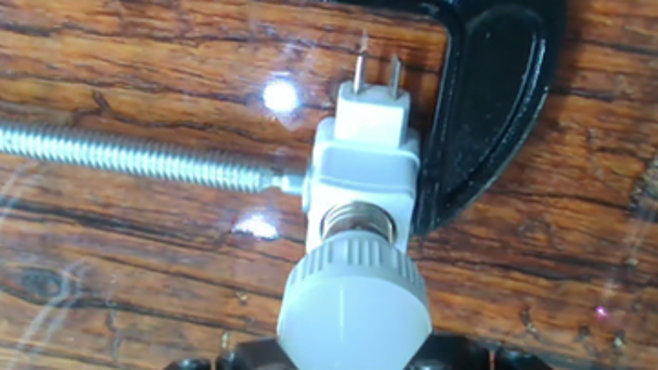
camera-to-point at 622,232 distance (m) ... 0.354
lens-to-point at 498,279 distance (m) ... 0.378
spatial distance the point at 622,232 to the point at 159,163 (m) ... 0.198
